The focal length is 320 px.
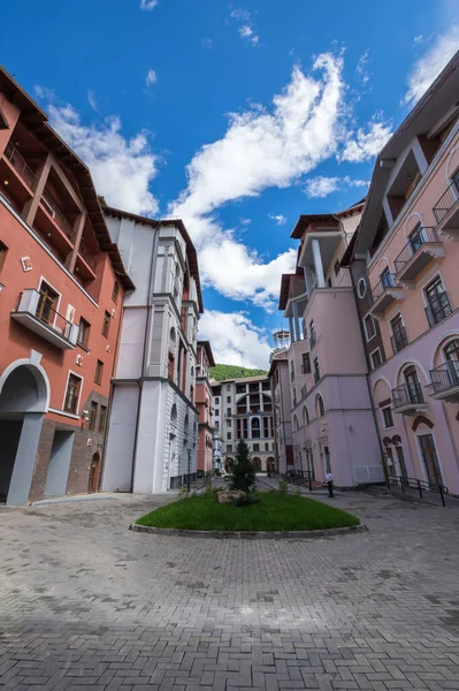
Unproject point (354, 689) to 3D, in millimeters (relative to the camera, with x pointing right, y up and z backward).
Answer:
(1132, -3101, -2850)

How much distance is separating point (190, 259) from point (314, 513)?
29799 millimetres

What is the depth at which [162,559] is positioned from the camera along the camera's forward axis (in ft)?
22.5

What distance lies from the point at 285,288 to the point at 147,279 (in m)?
20.8

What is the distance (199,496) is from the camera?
602 inches

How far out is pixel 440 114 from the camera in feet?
55.1

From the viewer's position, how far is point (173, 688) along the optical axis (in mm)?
2887

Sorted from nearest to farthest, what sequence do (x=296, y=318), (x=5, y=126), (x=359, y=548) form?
(x=359, y=548) < (x=5, y=126) < (x=296, y=318)

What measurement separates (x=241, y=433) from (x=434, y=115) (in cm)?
6593

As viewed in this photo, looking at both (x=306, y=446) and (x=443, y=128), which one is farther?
(x=306, y=446)

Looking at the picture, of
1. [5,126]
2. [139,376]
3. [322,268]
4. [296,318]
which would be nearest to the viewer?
[5,126]

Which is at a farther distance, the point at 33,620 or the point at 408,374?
the point at 408,374

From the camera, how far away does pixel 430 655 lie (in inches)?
131

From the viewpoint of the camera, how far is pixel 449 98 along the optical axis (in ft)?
53.0

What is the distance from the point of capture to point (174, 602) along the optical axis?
15.4 ft

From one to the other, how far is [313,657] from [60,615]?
329 cm

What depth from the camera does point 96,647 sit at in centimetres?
351

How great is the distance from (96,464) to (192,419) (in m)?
14.3

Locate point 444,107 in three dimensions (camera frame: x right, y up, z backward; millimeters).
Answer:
(11218, 12387, -16453)

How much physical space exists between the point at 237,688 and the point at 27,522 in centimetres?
1039

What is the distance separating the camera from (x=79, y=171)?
19.4 m

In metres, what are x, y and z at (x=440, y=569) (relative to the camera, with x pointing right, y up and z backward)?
(4.03, -4.28, -6.04)

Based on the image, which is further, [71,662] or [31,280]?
[31,280]
